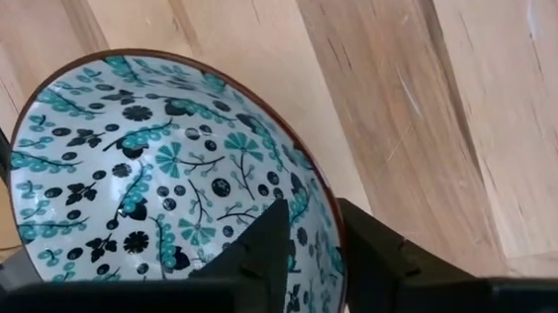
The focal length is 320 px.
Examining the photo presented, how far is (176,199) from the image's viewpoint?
5.52 inches

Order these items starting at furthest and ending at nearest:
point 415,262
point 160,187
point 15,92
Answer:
point 15,92 → point 160,187 → point 415,262

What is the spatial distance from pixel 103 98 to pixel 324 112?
8.1 cm

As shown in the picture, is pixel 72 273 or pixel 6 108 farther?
pixel 6 108

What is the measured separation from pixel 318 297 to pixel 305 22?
0.096 m

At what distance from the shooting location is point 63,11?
0.500 feet

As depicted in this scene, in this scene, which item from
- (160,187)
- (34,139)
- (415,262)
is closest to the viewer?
(415,262)

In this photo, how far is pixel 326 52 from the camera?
121mm

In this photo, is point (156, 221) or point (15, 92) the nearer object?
point (156, 221)

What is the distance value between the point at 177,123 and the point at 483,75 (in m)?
0.112

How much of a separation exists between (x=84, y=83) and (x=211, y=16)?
5.5 centimetres

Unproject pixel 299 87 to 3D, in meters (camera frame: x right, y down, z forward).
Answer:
(0.008, -0.028, 0.129)

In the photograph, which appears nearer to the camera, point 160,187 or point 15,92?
point 160,187

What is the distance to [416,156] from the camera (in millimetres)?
122

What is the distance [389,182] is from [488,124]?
4.0 centimetres

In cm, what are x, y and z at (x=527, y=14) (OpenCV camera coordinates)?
(7.9, -4.5, 10.0)

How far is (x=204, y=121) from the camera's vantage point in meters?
0.124

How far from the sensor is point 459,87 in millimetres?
111

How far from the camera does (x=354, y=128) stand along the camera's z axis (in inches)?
4.98

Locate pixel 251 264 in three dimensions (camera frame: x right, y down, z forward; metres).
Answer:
(-0.005, 0.021, 0.064)

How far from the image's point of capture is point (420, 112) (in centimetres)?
11.7

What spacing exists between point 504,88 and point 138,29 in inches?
5.79

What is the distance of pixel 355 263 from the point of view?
80 millimetres
